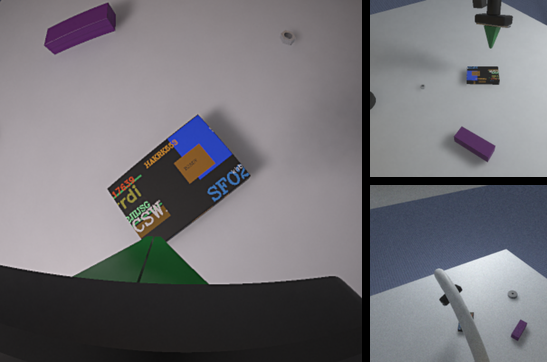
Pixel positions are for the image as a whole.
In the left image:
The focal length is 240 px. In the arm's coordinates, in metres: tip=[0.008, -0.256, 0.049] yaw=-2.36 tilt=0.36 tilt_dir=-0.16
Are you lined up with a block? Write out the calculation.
Block: at (80, 28)
Spot straight below the gripper: (183, 230)
Gap right in the image ≈ -0.137 m
Gap up in the image ≈ 0.258 m
Image right, in the arm's axes = (cos(yaw), sin(yaw)) = (cos(-2.36), sin(-2.36)) = (-0.710, -0.704)
Image up, in the arm's axes = (-sin(yaw), cos(yaw)) = (0.704, -0.710)
Move = gap right × image right + gap up × image up = -0.137 × (-0.710, -0.704) + 0.258 × (0.704, -0.710) = (0.279, -0.087) m
Goal = tip + move = (0.008, -0.256) + (0.279, -0.087) = (0.287, -0.343) m
Distance to move = √(0.279² + (-0.087)²) = 0.292 m
Lined up (within 0.02 m)? 0.292 ≥ 0.02, so no
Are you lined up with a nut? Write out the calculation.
Nut: at (286, 40)
Spot straight below the gripper: (183, 230)
Gap right in the image ≈ 0.119 m
Gap up in the image ≈ 0.215 m
Image right, in the arm's axes = (cos(yaw), sin(yaw)) = (cos(-2.36), sin(-2.36)) = (-0.710, -0.704)
Image up, in the arm's axes = (-sin(yaw), cos(yaw)) = (0.704, -0.710)
Move = gap right × image right + gap up × image up = 0.119 × (-0.710, -0.704) + 0.215 × (0.704, -0.710) = (0.067, -0.236) m
Goal = tip + move = (0.008, -0.256) + (0.067, -0.236) = (0.075, -0.492) m
Distance to move = √(0.067² + (-0.236)²) = 0.245 m
Lined up (within 0.02 m)? 0.245 ≥ 0.02, so no
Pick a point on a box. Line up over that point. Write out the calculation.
Box: at (177, 181)
Spot straight below the gripper: (183, 230)
Gap right in the image ≈ -0.003 m
Gap up in the image ≈ 0.045 m
Image right, in the arm's axes = (cos(yaw), sin(yaw)) = (cos(-2.36), sin(-2.36)) = (-0.710, -0.704)
Image up, in the arm's axes = (-sin(yaw), cos(yaw)) = (0.704, -0.710)
Move = gap right × image right + gap up × image up = -0.003 × (-0.710, -0.704) + 0.045 × (0.704, -0.710) = (0.034, -0.030) m
Goal = tip + move = (0.008, -0.256) + (0.034, -0.030) = (0.042, -0.286) m
Distance to move = √(0.034² + (-0.030)²) = 0.045 m
Lined up before moving (within 0.02 m)? 0.045 ≥ 0.02, so no
